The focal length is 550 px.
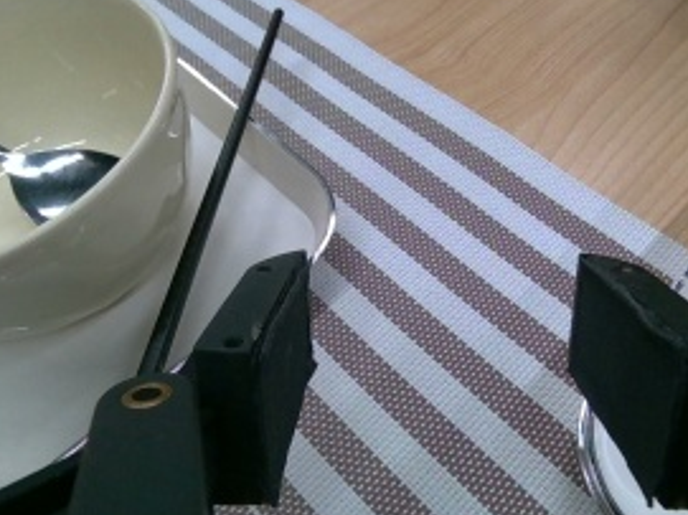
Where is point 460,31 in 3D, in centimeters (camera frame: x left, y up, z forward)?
(-5.7, 10.9, 26.3)

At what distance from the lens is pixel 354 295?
0.623 feet

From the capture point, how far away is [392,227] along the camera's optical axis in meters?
0.204

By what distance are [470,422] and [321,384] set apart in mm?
48

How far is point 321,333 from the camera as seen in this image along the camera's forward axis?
0.601ft

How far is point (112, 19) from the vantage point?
184 millimetres

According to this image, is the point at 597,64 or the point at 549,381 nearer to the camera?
the point at 549,381

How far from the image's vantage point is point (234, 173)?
0.222m

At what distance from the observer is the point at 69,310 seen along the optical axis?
16.3 centimetres

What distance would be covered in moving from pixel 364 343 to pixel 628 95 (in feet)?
0.529

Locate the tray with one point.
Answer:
(318, 214)

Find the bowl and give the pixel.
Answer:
(8, 214)

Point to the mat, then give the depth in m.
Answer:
[427,252], 0.196 m

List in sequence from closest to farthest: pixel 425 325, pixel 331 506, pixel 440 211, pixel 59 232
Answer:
1. pixel 59 232
2. pixel 331 506
3. pixel 425 325
4. pixel 440 211

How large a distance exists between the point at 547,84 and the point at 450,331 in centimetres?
12.9

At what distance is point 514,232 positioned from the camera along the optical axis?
0.647 ft

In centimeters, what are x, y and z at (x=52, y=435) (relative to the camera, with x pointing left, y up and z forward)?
(8.8, -5.4, 17.4)

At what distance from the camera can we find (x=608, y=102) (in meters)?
0.228

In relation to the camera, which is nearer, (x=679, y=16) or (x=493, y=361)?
(x=493, y=361)

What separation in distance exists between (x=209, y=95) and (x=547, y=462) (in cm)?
18.5
